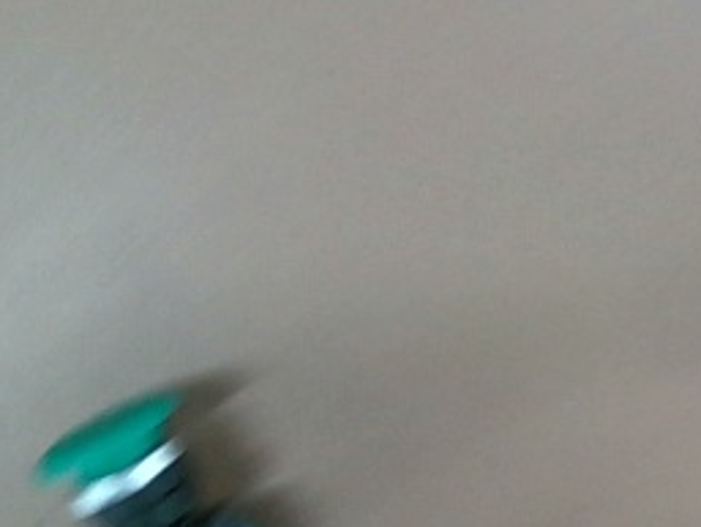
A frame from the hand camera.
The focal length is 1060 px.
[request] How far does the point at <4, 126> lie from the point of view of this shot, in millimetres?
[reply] 318 millimetres
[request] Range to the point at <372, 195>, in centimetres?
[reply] 30.0 centimetres
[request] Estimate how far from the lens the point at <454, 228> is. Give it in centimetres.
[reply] 29.6 centimetres
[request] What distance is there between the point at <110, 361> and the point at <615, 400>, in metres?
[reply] 0.146 metres
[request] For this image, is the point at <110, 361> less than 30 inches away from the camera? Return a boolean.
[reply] true
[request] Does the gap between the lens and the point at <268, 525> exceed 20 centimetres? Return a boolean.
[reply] true
